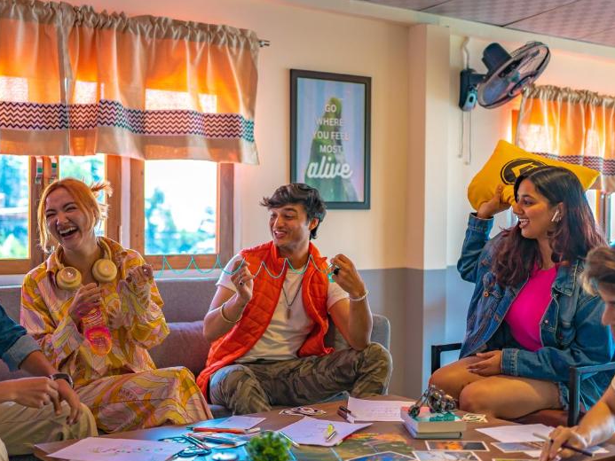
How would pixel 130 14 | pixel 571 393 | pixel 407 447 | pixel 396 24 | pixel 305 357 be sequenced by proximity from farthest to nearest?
pixel 396 24, pixel 130 14, pixel 305 357, pixel 571 393, pixel 407 447

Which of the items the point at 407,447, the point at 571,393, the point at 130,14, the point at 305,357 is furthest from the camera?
the point at 130,14

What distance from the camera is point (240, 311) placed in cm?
339

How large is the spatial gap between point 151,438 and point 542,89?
4.22m

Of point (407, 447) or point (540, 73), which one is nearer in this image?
point (407, 447)

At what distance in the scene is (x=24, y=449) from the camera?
2.71m

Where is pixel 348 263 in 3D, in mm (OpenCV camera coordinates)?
(155, 127, 3374)

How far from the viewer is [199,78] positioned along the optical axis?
4.35 m

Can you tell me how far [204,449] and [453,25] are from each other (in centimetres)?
378

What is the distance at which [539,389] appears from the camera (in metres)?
3.21

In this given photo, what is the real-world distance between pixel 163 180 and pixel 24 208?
73 cm

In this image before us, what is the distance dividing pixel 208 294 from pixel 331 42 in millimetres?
1701

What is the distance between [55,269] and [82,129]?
1136 mm

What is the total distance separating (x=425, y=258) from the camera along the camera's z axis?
5197 mm

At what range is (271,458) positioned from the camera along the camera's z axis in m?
1.82

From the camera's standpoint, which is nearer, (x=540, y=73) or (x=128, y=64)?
(x=128, y=64)

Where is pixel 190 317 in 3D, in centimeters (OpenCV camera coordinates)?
(-54, 40, 406)

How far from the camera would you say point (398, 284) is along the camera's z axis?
17.4 feet

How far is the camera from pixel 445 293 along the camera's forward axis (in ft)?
17.5

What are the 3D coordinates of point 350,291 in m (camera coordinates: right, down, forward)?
(0.17, 0.23, 3.42)

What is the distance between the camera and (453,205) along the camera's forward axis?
541 cm

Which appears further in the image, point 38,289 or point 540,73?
point 540,73

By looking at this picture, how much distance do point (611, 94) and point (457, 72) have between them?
5.05 feet
